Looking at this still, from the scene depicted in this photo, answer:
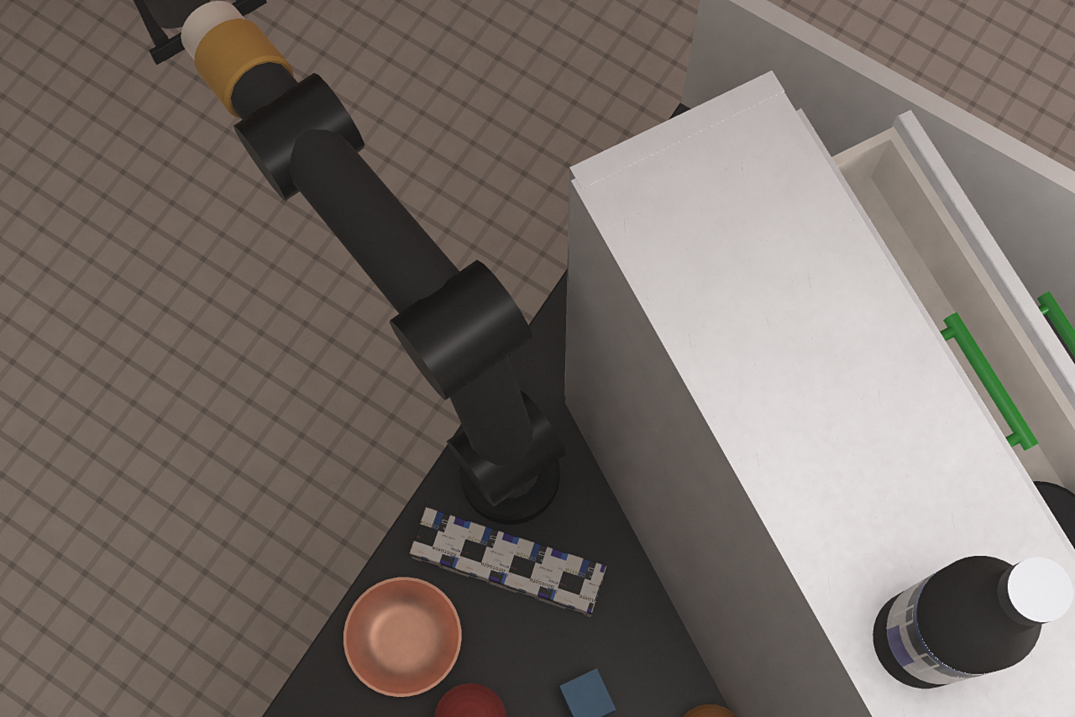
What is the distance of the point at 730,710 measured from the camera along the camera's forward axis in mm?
1475

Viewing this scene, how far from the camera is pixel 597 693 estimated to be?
143.5 centimetres

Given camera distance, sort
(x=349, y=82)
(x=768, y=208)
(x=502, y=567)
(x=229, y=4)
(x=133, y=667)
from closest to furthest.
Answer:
(x=768, y=208) < (x=229, y=4) < (x=502, y=567) < (x=133, y=667) < (x=349, y=82)

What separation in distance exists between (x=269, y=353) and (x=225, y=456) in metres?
0.174

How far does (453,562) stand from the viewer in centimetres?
148.2

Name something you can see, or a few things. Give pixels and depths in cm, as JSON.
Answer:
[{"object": "bowl", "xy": [402, 636], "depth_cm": 149.6}, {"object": "block", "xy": [587, 696], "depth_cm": 143.4}]

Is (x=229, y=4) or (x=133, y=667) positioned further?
(x=133, y=667)

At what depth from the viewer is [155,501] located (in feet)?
7.419

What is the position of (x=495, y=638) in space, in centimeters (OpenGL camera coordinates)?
(-4.2, -28.3, -149.8)

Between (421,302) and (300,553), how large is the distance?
1.156m

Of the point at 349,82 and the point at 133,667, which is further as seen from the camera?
the point at 349,82

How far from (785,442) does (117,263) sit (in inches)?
65.50

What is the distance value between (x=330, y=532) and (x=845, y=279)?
1.408m

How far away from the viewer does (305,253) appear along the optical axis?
237.2cm

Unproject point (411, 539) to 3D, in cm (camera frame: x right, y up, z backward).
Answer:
(-13.0, -18.6, -152.7)

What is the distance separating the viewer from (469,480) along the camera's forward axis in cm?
150.8

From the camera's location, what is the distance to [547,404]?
1566mm

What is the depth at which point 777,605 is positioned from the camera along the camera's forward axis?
1009 mm
